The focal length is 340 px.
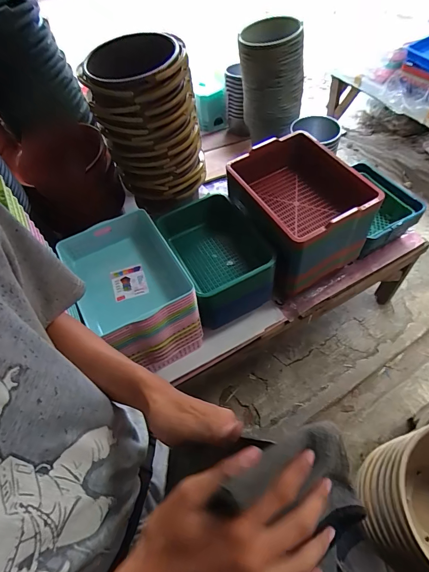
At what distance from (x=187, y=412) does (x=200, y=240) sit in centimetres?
80.8

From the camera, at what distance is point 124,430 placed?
419 millimetres

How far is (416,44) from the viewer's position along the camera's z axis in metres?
1.57

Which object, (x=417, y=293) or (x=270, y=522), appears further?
(x=417, y=293)

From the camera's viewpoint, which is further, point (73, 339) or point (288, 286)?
point (288, 286)

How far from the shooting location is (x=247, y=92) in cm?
133.1

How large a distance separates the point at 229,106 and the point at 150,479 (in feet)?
5.09

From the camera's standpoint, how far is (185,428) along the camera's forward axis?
1.012 ft

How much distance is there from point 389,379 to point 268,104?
1.24m

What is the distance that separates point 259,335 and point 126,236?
517mm

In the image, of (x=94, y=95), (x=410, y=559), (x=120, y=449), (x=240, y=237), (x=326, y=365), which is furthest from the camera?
(x=326, y=365)

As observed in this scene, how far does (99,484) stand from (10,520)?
100mm

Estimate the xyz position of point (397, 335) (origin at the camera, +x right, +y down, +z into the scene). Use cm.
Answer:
(82.6, 22.2, 151.5)

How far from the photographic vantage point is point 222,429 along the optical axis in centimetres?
29.8

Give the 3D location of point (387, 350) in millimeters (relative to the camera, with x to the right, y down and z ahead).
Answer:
(764, 287, 1488)

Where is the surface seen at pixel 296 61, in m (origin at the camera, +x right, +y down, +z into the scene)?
(0.291, -0.799, 1.194)

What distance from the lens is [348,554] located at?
757mm

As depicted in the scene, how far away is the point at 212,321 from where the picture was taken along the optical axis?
1060 mm

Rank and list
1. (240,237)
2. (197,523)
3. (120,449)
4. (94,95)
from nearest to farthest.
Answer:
(197,523), (120,449), (94,95), (240,237)

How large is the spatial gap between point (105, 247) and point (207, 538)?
0.82 m

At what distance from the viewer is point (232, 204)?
41.82 inches

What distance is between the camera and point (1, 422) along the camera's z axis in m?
0.27

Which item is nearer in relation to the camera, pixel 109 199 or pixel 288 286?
pixel 288 286
